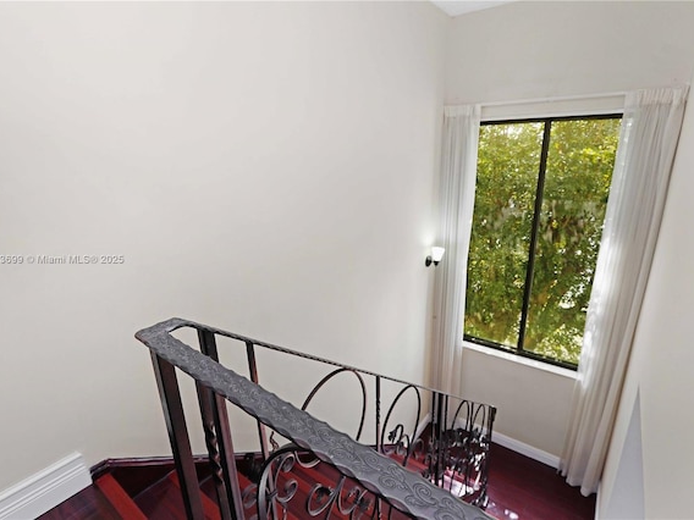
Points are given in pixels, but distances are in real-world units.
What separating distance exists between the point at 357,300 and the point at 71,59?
2.24m

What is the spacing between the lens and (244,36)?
73.3 inches

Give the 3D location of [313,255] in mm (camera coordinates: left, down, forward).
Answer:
(223, -28, 2485)

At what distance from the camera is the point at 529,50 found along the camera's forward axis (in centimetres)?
333

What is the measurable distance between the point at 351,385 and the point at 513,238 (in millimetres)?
2323

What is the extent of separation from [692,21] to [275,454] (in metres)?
3.93

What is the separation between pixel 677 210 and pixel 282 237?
255 cm

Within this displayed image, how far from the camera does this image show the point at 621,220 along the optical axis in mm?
3102

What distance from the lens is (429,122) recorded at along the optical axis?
11.9ft

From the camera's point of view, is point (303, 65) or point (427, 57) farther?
point (427, 57)

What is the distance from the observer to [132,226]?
158cm

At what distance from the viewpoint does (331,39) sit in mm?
2346

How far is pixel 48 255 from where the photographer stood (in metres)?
1.39

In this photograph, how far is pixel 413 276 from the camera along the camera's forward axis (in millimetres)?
3851

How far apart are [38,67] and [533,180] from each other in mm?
3819

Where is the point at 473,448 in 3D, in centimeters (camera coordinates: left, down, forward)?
(-139, 207, 401)

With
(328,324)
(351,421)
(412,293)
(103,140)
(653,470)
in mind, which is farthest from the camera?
(412,293)

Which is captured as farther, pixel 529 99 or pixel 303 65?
pixel 529 99

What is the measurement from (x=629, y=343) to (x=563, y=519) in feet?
6.22

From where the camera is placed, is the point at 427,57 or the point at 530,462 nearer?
the point at 427,57

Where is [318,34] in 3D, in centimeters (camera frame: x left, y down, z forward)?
(17, -137, 225)

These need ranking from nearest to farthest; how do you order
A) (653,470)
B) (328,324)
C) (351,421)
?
(653,470) → (328,324) → (351,421)

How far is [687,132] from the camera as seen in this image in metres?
2.48
